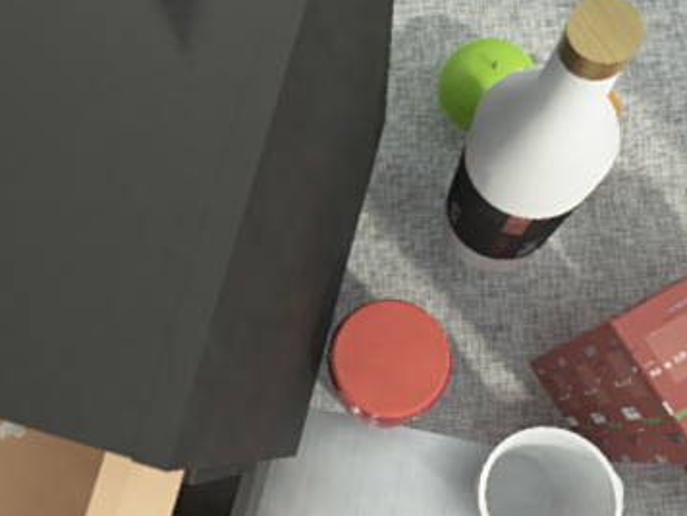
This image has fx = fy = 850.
distance from camera to the box at 684,372, in m?
0.415 meters
What distance is pixel 427,296 from the camera at, in m?
0.632 meters
Please compare pixel 612,412 and pixel 653,89 and say which is nearer to the camera.
pixel 612,412
